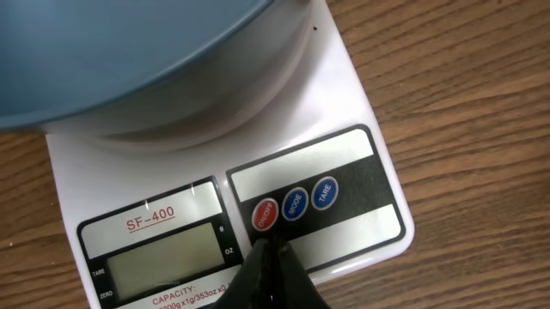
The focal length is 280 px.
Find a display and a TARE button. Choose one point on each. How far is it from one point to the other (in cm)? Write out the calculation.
Display: pixel (151, 266), depth ≈ 12.5 cm
TARE button: pixel (325, 189), depth ≈ 12.6 cm
Gap across the image ≈ 8.5 cm
Depth gap = 12.6 - 12.5 = 0.1 cm
Straight-line distance = √(gap across the image² + depth gap²) = √(8.5² + 0.1²) = 8.5 cm
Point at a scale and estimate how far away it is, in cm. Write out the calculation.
Position in the image: (168, 211)
Edge pixels: (67, 235), (376, 120)
Span in the image = √((376 - 67)² + (235 - 120)²) = 330 px
Real span ≈ 15.0 cm
Depth = focal length × real span / span in the image = 280 × 15.0 / 330 = 12.7 cm
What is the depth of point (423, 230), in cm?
13.9
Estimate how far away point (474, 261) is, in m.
0.135
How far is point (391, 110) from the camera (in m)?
0.150
